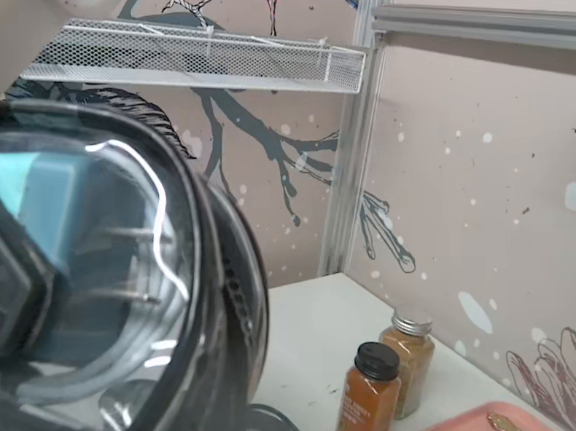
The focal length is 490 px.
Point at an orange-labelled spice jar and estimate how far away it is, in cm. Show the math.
Location: (370, 382)
Endpoints: (341, 393), (395, 405)
Apparent size = sqrt((395 - 341)**2 + (405 - 393)**2) = 55 px
Real size ~ 5.3 cm
Distance from the camera = focal length * real size / apparent size = 490 * 5.3 / 55 = 47.2 cm
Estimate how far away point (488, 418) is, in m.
0.572
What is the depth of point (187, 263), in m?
0.096
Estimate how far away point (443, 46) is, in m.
0.711
